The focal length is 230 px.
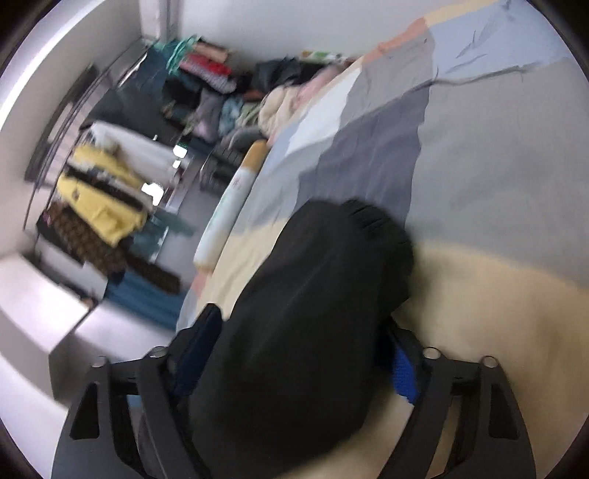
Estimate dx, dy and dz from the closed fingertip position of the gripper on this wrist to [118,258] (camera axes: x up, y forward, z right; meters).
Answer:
(-0.027, 0.784, -0.892)

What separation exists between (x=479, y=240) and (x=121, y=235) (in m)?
1.286

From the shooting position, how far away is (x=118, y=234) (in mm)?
913

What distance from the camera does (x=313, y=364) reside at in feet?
0.259

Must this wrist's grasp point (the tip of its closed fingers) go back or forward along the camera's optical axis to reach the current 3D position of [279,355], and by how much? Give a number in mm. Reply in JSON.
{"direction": "back", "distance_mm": 50}

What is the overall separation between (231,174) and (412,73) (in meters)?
1.502

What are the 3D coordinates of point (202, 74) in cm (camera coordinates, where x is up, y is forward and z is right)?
(109.2, 105.5, -57.3)

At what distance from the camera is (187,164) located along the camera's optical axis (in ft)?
3.346

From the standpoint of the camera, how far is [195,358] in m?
0.077

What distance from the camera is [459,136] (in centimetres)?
10.7

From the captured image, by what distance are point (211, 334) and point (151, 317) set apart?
7.106 ft

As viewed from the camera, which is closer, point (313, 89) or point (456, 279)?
point (456, 279)

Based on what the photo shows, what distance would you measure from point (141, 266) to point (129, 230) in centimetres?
28.2

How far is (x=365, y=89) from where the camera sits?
0.259 m

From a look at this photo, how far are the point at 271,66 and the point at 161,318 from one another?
7.364ft

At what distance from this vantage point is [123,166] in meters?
0.998

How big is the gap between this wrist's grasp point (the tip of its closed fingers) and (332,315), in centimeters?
4.5

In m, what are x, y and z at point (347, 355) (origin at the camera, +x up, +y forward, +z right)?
(-0.044, 0.082, 0.022)

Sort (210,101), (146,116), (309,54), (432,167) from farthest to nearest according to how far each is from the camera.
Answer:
(210,101), (309,54), (146,116), (432,167)

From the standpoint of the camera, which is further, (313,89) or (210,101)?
(210,101)

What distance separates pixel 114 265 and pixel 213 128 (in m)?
1.264

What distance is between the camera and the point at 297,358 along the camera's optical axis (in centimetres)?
7.9

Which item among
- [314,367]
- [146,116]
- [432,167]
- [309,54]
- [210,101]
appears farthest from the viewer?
[210,101]

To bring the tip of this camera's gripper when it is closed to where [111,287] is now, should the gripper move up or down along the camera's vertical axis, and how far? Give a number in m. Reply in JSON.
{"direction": "down", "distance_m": 0.352}

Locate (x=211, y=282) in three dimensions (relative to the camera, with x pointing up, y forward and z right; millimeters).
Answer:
(-103, 604, -229)

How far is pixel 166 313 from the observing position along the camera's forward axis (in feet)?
5.913

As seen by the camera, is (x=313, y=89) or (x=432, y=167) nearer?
(x=432, y=167)
